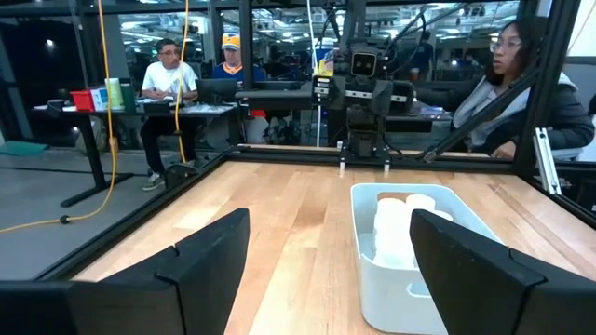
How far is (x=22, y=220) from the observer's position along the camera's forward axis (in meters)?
2.25

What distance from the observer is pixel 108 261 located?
399mm

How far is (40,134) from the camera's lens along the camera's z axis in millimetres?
3310

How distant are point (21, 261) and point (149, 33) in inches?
83.48

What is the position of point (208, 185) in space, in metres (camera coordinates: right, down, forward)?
(-0.201, 0.033, 0.654)

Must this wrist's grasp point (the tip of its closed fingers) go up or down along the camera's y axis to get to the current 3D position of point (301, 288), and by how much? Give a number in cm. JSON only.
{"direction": "down", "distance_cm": 11.7}

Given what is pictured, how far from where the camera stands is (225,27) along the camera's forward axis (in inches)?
82.67

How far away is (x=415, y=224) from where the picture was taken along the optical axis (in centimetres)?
10.1

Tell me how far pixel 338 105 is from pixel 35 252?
2.27 m

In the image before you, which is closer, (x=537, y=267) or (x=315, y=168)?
(x=537, y=267)

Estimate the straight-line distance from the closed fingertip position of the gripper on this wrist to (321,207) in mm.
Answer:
441

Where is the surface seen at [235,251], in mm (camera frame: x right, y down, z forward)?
(-18, 23, 84)

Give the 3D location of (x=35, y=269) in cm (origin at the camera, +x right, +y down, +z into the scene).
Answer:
(-153.2, 57.2, 172.6)

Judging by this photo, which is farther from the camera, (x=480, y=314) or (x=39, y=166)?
(x=39, y=166)

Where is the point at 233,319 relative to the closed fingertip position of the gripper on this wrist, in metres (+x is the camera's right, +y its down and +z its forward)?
(-0.079, 0.133, 0.196)

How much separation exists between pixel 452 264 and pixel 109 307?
7.7 cm

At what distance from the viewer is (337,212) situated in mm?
527

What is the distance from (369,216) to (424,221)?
357mm

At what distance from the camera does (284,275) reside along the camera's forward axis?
369 millimetres

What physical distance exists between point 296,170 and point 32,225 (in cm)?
246.6

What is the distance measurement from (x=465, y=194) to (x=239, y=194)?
1.465 feet

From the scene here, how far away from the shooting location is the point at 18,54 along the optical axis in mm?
2997

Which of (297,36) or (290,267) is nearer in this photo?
(290,267)

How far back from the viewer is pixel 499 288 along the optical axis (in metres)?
0.06

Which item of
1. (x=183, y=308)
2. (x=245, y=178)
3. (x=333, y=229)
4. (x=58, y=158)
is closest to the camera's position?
(x=183, y=308)

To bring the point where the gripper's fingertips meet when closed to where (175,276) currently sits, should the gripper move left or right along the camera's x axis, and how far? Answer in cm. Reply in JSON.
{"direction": "left", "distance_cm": 3.6}

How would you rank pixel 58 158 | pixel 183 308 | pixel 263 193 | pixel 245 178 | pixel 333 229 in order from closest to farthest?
pixel 183 308 < pixel 333 229 < pixel 263 193 < pixel 245 178 < pixel 58 158
